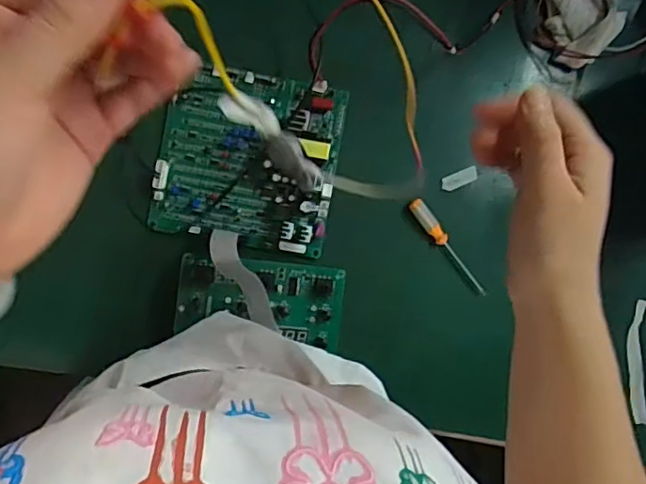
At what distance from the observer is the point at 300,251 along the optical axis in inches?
22.99

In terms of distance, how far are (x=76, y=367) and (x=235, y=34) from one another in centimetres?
37.9

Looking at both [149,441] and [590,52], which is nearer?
[149,441]

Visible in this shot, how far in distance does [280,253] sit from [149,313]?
14.5cm

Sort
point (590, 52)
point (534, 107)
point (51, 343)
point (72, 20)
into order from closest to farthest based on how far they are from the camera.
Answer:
point (72, 20) → point (534, 107) → point (51, 343) → point (590, 52)

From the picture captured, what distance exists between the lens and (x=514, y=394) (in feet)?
1.14

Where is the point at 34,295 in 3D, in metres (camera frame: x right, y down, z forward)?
(-0.270, 0.050, 0.528)

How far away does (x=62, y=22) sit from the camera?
18.3cm

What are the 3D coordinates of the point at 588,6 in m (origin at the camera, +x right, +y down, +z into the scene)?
(0.283, -0.252, 0.595)

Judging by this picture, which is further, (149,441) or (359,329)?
(359,329)

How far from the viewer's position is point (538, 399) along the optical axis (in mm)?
327

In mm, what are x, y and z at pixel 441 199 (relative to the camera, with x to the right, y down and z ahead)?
(129, -46, 608)

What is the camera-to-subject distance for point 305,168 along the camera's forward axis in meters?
0.31

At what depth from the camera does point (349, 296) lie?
598 mm

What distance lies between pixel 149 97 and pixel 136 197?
1.048 feet

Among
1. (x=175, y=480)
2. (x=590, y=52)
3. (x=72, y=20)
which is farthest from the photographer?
(x=590, y=52)

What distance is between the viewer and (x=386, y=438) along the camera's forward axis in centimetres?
26.0

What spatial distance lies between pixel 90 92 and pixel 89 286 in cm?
34.7

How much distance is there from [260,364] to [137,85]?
26.0cm

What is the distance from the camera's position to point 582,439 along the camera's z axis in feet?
1.01

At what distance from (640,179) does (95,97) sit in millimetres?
622

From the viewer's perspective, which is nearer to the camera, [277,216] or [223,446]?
[223,446]

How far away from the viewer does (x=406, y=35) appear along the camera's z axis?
0.60m
